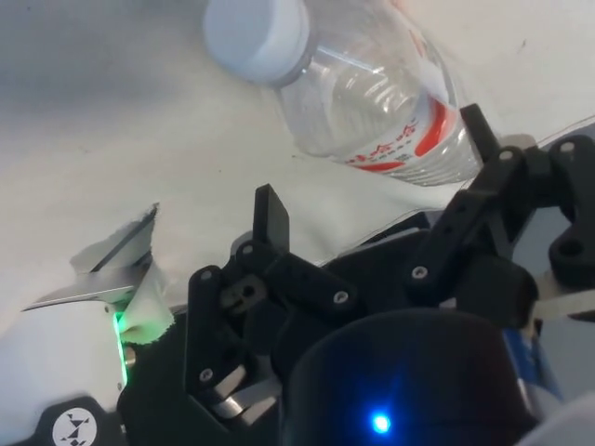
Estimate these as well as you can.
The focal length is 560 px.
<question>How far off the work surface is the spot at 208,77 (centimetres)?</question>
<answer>0.0 centimetres.</answer>
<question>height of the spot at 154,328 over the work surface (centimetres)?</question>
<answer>5.2 centimetres.</answer>
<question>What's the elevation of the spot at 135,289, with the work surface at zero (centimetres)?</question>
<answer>1.7 centimetres.</answer>
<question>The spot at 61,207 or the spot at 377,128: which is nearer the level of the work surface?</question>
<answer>The spot at 61,207.</answer>
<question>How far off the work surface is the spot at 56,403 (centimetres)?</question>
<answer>9.9 centimetres.</answer>
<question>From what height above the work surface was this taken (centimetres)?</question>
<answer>13.8 centimetres.</answer>
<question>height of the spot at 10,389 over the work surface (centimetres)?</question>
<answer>7.6 centimetres.</answer>
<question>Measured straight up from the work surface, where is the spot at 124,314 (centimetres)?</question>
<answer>3.0 centimetres.</answer>
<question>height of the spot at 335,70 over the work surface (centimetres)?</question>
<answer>4.8 centimetres.</answer>
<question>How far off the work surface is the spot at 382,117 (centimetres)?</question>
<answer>5.9 centimetres.</answer>
